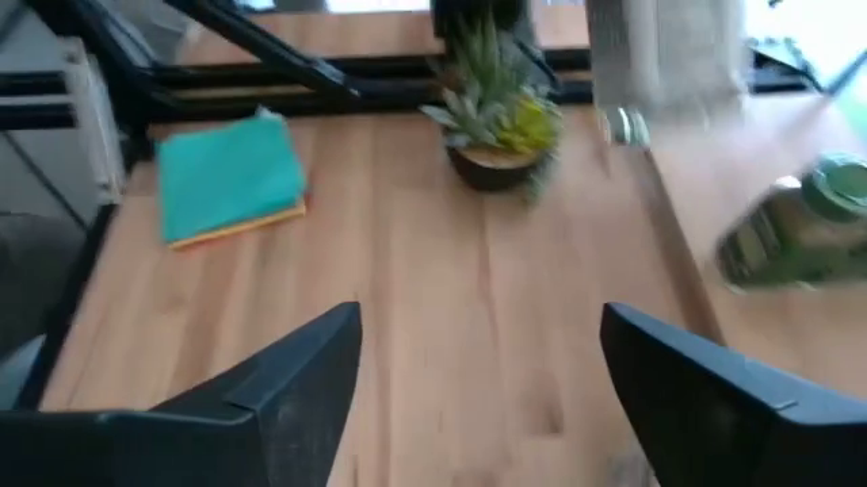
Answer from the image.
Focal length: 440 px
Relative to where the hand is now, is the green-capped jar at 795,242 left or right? right
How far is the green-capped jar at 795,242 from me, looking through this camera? 26.5 centimetres
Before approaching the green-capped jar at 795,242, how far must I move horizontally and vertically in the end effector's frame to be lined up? right 20.5 centimetres / down 3.6 centimetres
